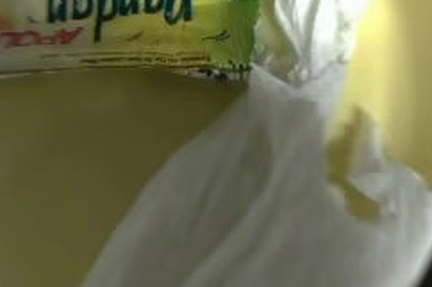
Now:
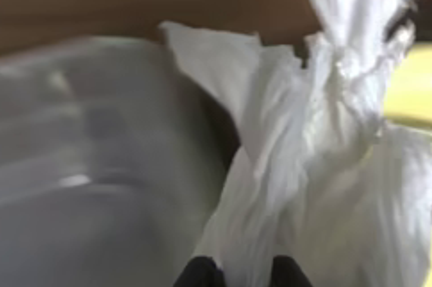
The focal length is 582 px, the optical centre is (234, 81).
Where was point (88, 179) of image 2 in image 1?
out of view
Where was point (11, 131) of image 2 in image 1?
out of view
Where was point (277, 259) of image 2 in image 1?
on the gripper
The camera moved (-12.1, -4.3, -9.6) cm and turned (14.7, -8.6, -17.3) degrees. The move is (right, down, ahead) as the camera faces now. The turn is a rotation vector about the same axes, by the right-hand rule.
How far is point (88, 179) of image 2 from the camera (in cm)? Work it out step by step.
Match in image 1: out of view, so can't triangulate
Depth by eye: about 26.5 cm
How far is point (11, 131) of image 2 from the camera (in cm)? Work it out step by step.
Match in image 1: out of view, so can't triangulate
Depth by eye: about 28.0 cm
